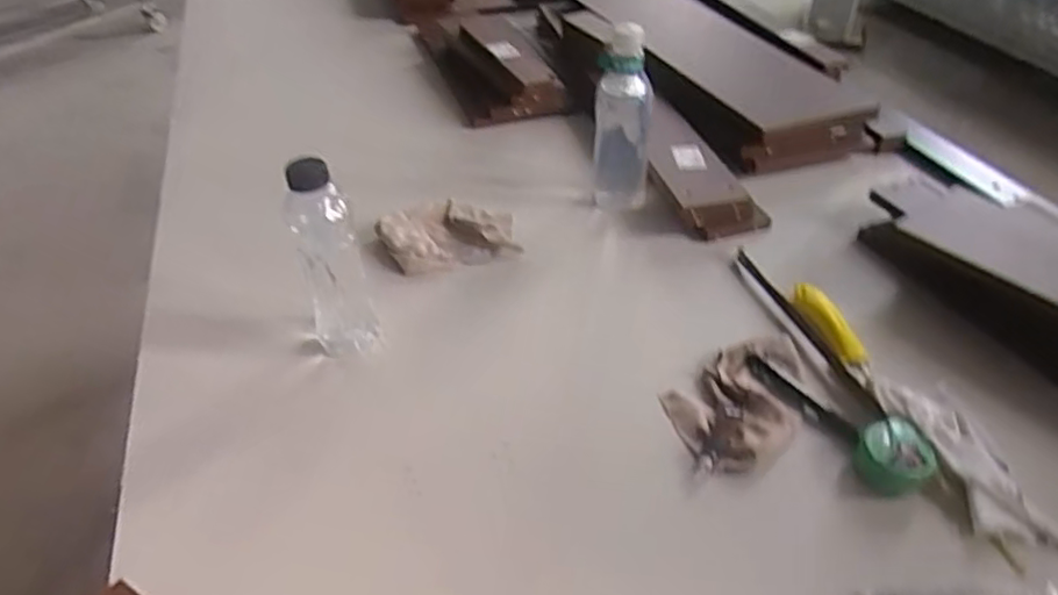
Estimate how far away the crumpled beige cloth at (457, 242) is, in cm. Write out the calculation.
Opposite edges: (383, 249), (513, 220)
Real span ≈ 17.8 cm
Span in the image = √((513 − 383)² + (249 − 220)²) = 133 px
Focal length ≈ 720 px
Distance from the camera = focal length × real span ÷ span in the image = 720 × 17.8 ÷ 133 = 96.4 cm
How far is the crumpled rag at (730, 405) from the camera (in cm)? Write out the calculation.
Opposite edges: (679, 438), (804, 367)
Real span ≈ 14.9 cm
Span in the image = √((804 − 679)² + (438 − 367)²) = 144 px
Distance from the camera = focal length × real span ÷ span in the image = 720 × 14.9 ÷ 144 = 74.5 cm
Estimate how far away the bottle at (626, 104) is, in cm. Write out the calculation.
Opposite edges: (625, 21), (620, 210)
Real span ≈ 26.1 cm
Span in the image = √((625 − 620)² + (210 − 21)²) = 189 px
Distance from the camera = focal length × real span ÷ span in the image = 720 × 26.1 ÷ 189 = 99.4 cm
